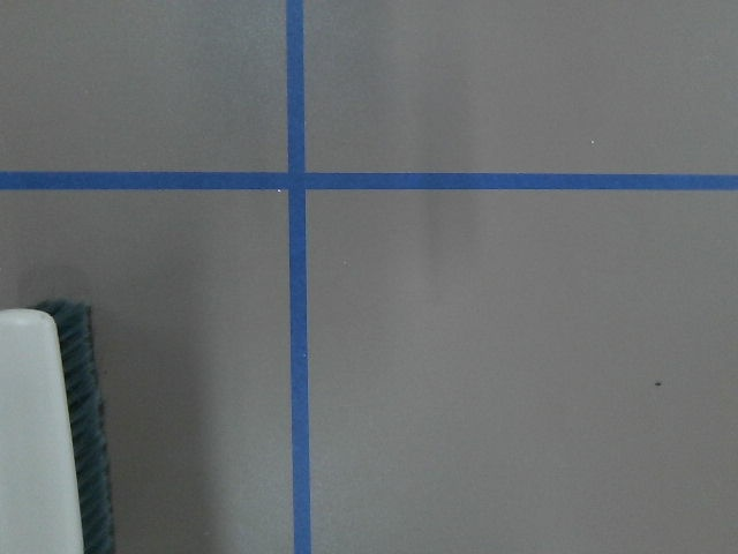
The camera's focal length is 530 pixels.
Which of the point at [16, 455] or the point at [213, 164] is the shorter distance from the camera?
the point at [16, 455]
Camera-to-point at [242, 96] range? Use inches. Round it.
12 inches
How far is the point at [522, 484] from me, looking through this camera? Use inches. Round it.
13 inches
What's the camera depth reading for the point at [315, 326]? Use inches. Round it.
12 inches
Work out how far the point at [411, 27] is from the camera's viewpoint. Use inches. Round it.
13 inches
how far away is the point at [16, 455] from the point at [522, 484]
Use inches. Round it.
11 inches
